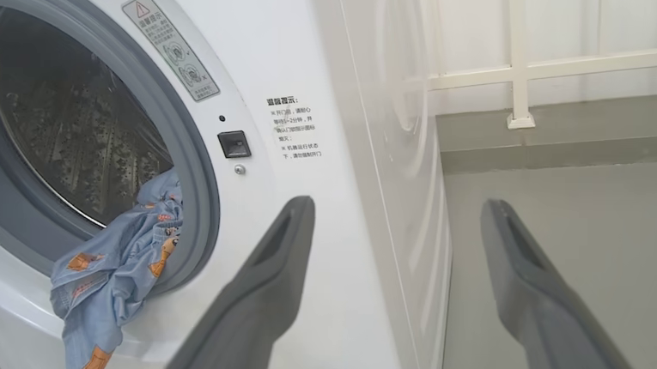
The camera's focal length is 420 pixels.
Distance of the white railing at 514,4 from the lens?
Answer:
~1.018m
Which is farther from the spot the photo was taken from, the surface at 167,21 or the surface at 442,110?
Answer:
The surface at 442,110
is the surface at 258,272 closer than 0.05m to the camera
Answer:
No
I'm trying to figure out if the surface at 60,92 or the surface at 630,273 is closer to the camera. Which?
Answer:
The surface at 60,92
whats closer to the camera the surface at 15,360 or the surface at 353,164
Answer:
The surface at 353,164
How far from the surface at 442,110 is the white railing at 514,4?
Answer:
~0.384m
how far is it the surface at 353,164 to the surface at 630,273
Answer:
~0.671m
